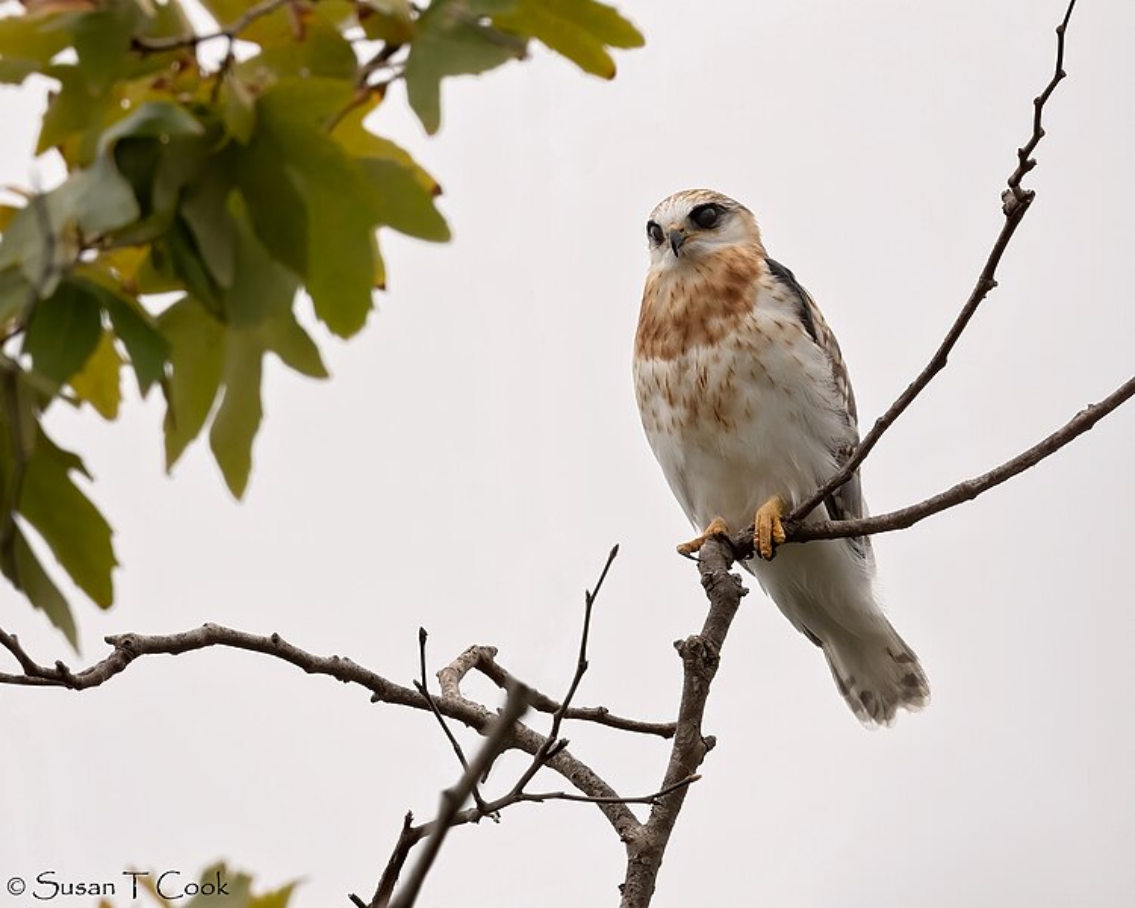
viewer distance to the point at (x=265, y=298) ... 0.579 meters
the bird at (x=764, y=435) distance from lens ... 1.245 meters
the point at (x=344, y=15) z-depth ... 0.598 meters
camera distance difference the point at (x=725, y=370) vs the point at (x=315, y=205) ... 0.659 meters
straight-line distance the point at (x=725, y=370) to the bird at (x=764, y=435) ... 0.043 meters
